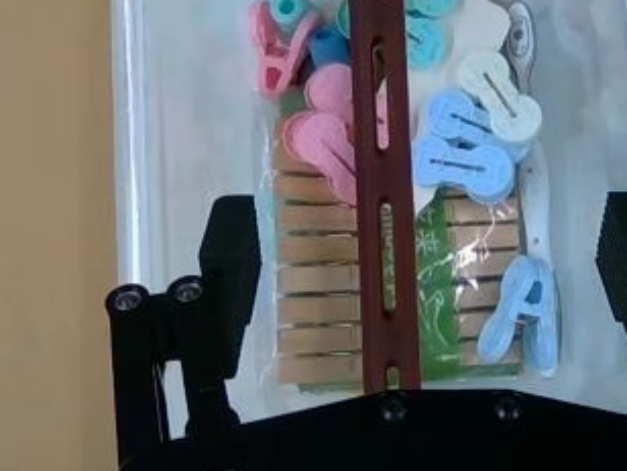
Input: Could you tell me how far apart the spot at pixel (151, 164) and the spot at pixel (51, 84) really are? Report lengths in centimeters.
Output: approx. 24 cm
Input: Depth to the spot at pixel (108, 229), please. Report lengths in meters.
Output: approx. 0.49 m
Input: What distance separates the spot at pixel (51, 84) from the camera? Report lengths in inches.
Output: approx. 20 in
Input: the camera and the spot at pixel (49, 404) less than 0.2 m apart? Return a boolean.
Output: false
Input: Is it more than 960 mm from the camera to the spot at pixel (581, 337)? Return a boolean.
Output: false
